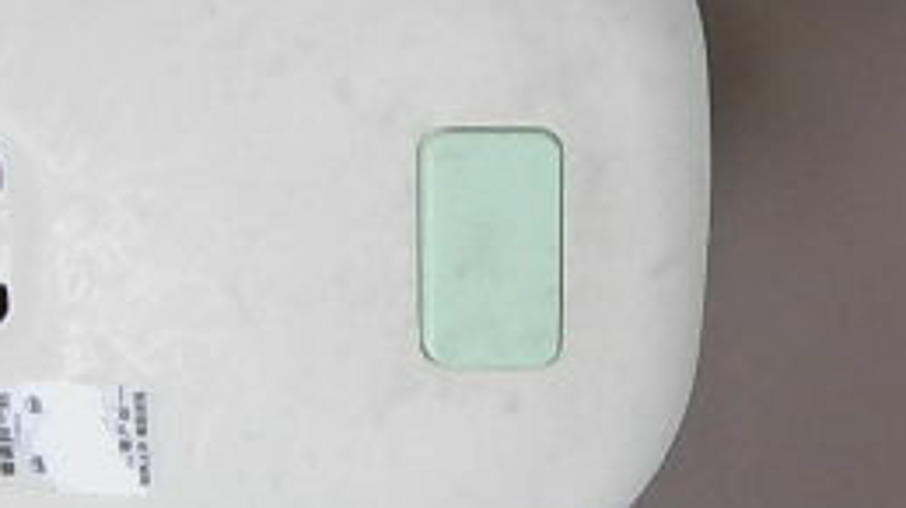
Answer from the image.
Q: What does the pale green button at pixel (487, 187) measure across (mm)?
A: 25 millimeters
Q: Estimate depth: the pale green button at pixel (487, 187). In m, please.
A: 0.290 meters
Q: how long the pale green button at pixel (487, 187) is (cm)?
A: 4.4 centimeters
